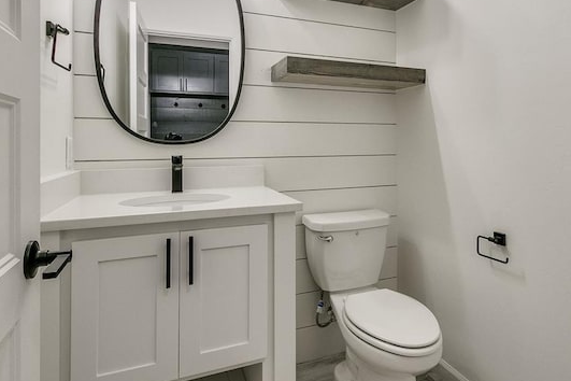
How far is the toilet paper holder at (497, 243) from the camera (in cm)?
148.5
